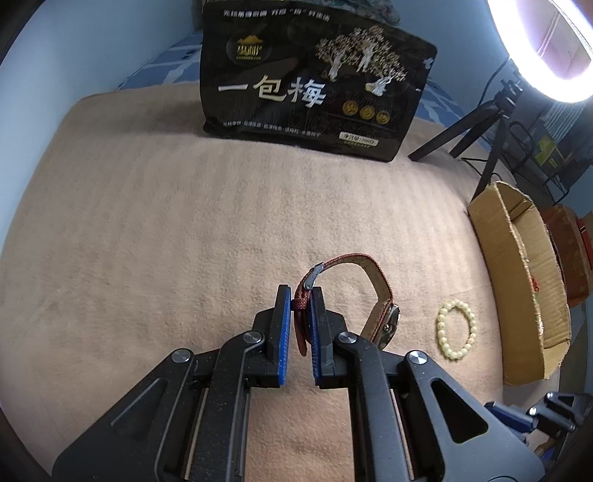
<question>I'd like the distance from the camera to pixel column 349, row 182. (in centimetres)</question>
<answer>23.3</answer>
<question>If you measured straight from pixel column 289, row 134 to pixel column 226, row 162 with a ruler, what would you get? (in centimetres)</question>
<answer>7.7</answer>
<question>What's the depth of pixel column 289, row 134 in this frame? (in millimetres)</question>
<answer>236</answer>
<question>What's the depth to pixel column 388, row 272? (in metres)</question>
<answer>0.192</answer>
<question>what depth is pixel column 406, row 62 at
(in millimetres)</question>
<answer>163</answer>
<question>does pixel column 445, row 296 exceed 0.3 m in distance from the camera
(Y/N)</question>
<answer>N</answer>
